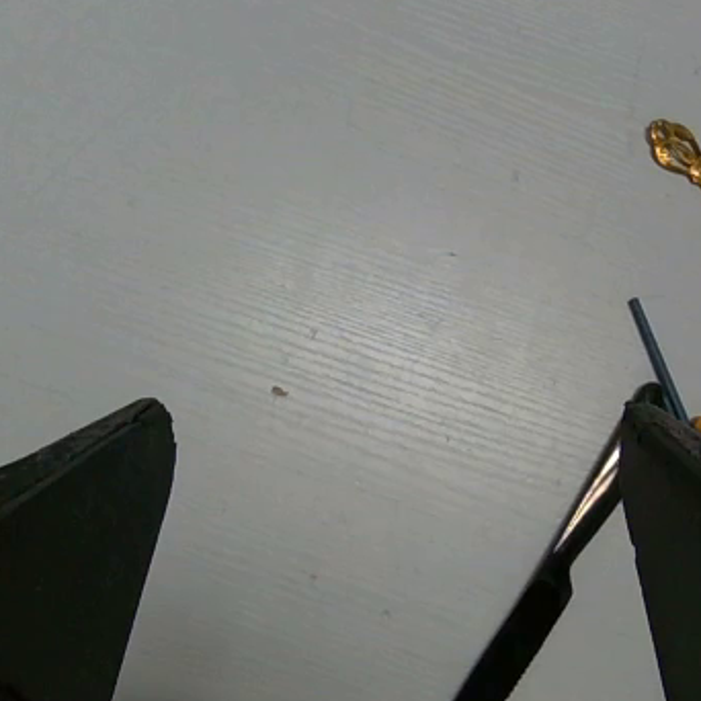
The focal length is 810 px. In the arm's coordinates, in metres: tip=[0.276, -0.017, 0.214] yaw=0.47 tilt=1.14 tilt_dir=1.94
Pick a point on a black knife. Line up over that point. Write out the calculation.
Black knife: at (499, 691)
Where the gripper would land: (310, 484)
Error right in the picture ~ 0.082 m
Error up in the picture ~ -0.085 m
Picture right, in the arm's axes = (cos(yaw), sin(yaw)) = (cos(0.47), sin(0.47)) = (0.892, 0.453)
Picture up, in the arm's axes = (-sin(yaw), cos(yaw)) = (-0.453, 0.892)
Move = error right * picture right + error up * picture up = 0.082 * (0.892, 0.453) + (-0.085) * (-0.453, 0.892) = (0.112, -0.039) m
New position = tip + move = (0.276, -0.017) + (0.112, -0.039) = (0.388, -0.056) m
Distance to move = sqrt(0.112**2 + (-0.039)**2) = 0.119 m
Already lined up (within 0.02 m)? 0.119 >= 0.02, so no
